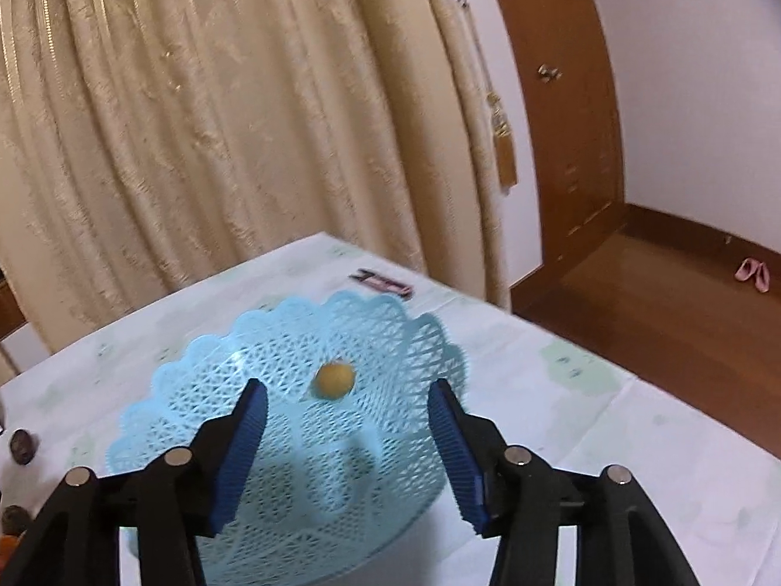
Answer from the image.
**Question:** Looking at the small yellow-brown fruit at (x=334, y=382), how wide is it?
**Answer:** 2.6 centimetres

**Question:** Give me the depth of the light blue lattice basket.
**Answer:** 18.6 centimetres

